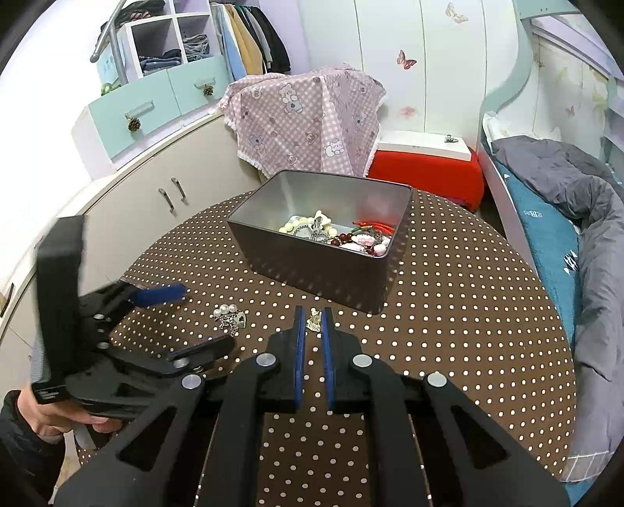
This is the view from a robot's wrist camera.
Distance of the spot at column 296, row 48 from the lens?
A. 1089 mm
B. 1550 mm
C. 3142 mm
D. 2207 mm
A
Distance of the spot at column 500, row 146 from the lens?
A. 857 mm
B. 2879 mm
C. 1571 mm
A
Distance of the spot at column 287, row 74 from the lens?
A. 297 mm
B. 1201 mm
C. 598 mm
B
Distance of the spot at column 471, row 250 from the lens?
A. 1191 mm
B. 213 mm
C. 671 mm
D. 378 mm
B
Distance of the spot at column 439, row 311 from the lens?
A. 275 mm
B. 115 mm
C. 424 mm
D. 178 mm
D
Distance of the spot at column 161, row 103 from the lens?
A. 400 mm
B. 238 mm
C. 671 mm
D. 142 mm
C
